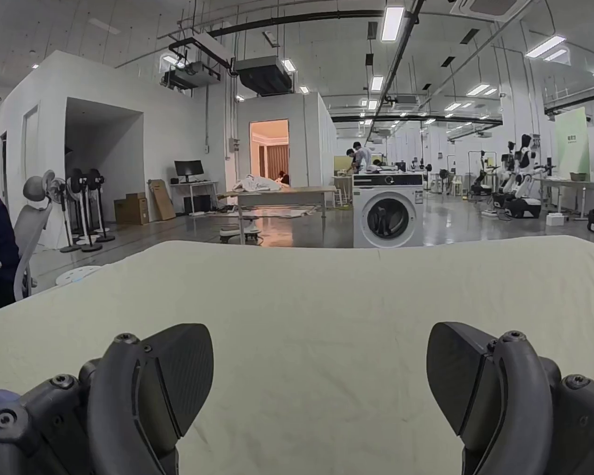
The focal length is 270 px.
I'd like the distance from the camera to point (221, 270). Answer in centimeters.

86

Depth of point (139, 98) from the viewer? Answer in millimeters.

4429

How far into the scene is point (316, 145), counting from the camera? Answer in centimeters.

675

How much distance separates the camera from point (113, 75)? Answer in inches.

143

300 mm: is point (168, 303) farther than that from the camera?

yes

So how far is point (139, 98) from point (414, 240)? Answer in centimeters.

568

